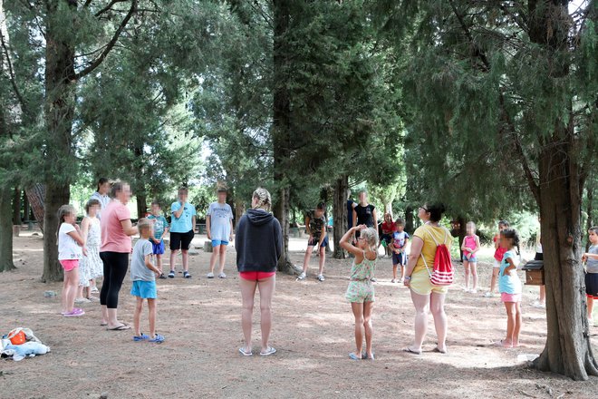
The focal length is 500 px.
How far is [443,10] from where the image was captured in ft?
17.3

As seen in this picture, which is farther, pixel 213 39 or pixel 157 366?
pixel 213 39

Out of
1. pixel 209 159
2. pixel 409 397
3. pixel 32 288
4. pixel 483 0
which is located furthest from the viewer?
pixel 209 159

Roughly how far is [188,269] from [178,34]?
5.36 metres

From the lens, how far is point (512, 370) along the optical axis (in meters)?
5.20

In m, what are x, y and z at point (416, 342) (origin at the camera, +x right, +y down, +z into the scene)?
(1.34, 1.63, 5.75)

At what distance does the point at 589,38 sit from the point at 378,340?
411 cm

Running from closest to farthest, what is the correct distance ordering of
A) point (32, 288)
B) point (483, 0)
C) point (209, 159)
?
point (483, 0) → point (32, 288) → point (209, 159)

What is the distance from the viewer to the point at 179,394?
4.26 meters

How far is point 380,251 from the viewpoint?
2033cm

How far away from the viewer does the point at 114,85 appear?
927cm

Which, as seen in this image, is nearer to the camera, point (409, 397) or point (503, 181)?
point (409, 397)

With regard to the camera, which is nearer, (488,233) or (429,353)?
(429,353)

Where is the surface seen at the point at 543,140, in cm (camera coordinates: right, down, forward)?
(219, -53, 452)

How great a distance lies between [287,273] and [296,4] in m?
6.03

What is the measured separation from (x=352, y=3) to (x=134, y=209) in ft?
165

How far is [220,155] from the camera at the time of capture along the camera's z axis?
52.0ft

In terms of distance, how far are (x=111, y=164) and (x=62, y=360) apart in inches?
206

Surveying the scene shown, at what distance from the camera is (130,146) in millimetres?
21781

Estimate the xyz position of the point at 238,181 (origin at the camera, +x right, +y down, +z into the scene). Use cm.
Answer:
(-139, -41, 1162)

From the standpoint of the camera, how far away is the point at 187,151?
23.8 metres

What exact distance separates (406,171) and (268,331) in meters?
11.5

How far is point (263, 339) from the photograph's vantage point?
18.0ft
